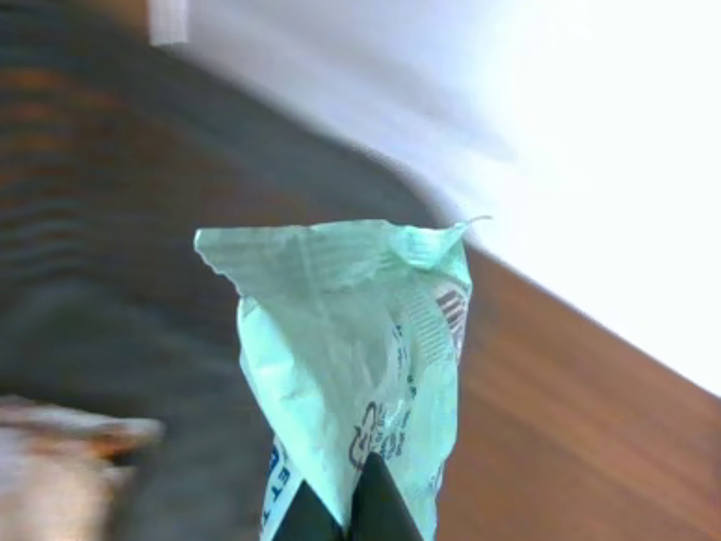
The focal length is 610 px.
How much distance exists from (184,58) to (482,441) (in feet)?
1.639

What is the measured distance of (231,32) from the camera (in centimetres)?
60.4

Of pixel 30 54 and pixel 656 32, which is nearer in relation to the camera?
pixel 30 54

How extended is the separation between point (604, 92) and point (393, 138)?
8.22 inches

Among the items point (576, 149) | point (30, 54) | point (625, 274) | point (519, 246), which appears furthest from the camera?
point (519, 246)

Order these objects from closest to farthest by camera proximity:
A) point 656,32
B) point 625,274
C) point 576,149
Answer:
point 656,32 → point 576,149 → point 625,274

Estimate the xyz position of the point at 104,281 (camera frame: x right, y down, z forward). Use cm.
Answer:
(-19.9, 0.9, 46.6)

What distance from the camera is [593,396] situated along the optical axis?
0.612m

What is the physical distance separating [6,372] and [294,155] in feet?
1.113

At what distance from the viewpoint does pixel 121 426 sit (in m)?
0.424

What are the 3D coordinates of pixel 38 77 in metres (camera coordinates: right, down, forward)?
(-0.195, -0.117, 0.359)

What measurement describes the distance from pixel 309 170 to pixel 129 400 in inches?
11.76

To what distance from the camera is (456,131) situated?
562 millimetres

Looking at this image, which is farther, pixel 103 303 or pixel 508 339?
pixel 508 339

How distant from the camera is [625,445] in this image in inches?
23.44

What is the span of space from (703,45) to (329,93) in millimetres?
327

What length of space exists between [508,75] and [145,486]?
1.384 ft

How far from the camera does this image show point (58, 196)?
1.346 feet

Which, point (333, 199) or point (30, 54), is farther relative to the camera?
point (333, 199)

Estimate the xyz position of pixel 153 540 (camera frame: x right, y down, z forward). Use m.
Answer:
(-0.143, 0.186, 0.413)

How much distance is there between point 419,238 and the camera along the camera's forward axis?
0.124 m

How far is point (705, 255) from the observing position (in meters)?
0.532

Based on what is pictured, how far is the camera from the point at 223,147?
0.618 m
